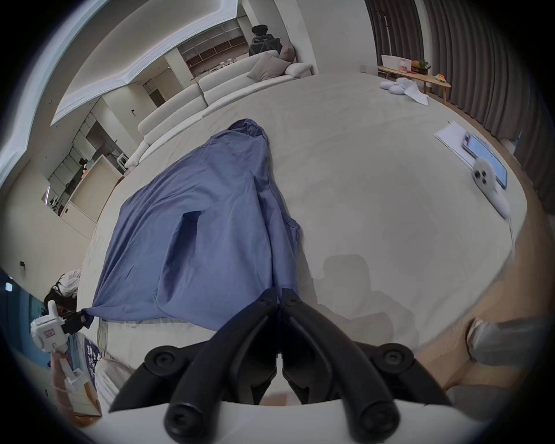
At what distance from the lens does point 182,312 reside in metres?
0.165

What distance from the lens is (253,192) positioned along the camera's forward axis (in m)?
0.226

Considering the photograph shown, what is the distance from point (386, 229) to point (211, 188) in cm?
28.8

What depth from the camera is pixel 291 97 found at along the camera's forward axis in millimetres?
521

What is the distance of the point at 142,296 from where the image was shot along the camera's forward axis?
227 mm

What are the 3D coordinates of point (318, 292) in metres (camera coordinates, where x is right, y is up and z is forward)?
(0.047, -0.082, 0.177)

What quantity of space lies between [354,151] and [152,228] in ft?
1.483

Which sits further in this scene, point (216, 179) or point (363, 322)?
point (216, 179)

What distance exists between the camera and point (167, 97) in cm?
443.2

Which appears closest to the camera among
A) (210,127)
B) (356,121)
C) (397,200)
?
(397,200)

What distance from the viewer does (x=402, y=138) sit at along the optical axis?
25.1cm

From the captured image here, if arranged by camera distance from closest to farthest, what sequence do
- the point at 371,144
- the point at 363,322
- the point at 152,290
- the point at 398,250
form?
the point at 363,322
the point at 398,250
the point at 152,290
the point at 371,144

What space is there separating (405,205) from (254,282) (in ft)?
0.748

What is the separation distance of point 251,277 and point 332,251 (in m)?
0.103

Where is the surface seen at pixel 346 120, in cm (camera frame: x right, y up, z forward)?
(16.8, 24.6, 32.8)

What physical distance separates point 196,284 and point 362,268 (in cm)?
20.5

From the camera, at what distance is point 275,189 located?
26.5 centimetres

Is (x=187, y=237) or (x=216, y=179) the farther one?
(x=216, y=179)

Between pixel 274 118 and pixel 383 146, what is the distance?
322mm

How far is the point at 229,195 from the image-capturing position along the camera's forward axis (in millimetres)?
251

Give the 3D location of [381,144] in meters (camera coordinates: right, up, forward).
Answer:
(0.205, 0.154, 0.259)

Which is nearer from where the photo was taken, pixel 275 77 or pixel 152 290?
pixel 152 290

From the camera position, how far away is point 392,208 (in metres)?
0.195
